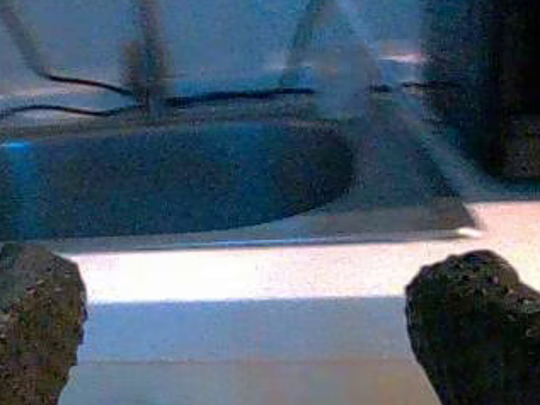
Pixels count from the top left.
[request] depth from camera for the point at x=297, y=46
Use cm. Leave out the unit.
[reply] 81.2
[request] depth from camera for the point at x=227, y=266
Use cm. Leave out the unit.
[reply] 36.8
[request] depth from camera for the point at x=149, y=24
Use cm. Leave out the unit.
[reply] 77.3
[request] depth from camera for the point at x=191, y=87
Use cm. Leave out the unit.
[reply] 83.4
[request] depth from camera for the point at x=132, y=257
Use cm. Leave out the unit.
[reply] 38.5
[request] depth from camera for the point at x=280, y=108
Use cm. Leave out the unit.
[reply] 76.5
